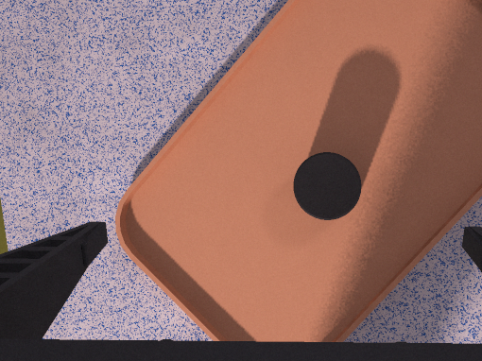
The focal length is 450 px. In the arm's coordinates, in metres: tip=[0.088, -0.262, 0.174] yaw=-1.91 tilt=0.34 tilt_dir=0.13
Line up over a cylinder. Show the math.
Cylinder: at (327, 185)
Where the gripper would land: (324, 197)
Error right in the image ≈ 0.001 m
Error up in the image ≈ 0.008 m
Image right, in the arm's axes = (cos(yaw), sin(yaw)) = (cos(-1.91), sin(-1.91)) = (-0.333, -0.943)
Image up, in the arm's axes = (-sin(yaw), cos(yaw)) = (0.943, -0.333)
Move = error right × image right + error up × image up = 0.001 × (-0.333, -0.943) + 0.008 × (0.943, -0.333) = (0.007, -0.004) m
Goal = tip + move = (0.088, -0.262) + (0.007, -0.004) = (0.095, -0.266) m
Distance to move = √(0.007² + (-0.004)²) = 0.008 m
Already lined up (within 0.02 m)? 0.008 < 0.02, so yes
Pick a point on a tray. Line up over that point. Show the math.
Tray: at (362, 93)
Where the gripper would land: (324, 197)
Error right in the image ≈ 0.023 m
Error up in the image ≈ 0.075 m
Image right, in the arm's axes = (cos(yaw), sin(yaw)) = (cos(-1.91), sin(-1.91)) = (-0.333, -0.943)
Image up, in the arm's axes = (-sin(yaw), cos(yaw)) = (0.943, -0.333)
Move = error right × image right + error up × image up = 0.023 × (-0.333, -0.943) + 0.075 × (0.943, -0.333) = (0.063, -0.047) m
Goal = tip + move = (0.088, -0.262) + (0.063, -0.047) = (0.151, -0.309) m
Distance to move = √(0.063² + (-0.047)²) = 0.079 m
Already lined up (within 0.02 m)? 0.079 ≥ 0.02, so no
